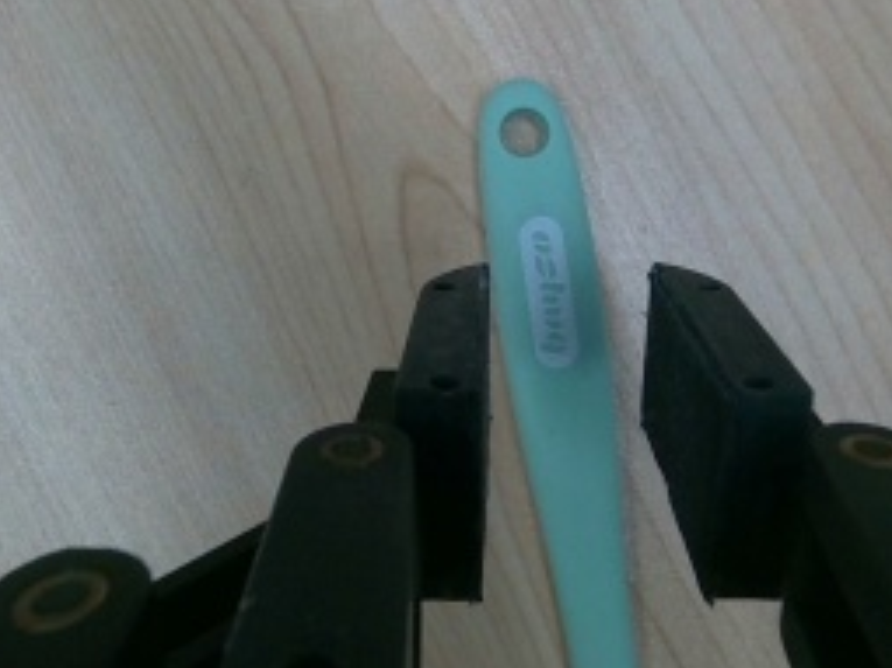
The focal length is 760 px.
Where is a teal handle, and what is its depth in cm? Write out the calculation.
Location: (540, 243)
Edge pixels: (511, 398), (612, 383)
Apparent span = sqrt((612 - 511)^2 + (398 - 383)^2) = 102 px
True span ≈ 1.8 cm
Distance = focal length * true span / apparent span = 760 * 1.8 / 102 = 13.4 cm
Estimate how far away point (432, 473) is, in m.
0.07
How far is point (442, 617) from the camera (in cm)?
13.6
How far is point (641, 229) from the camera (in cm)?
13.2
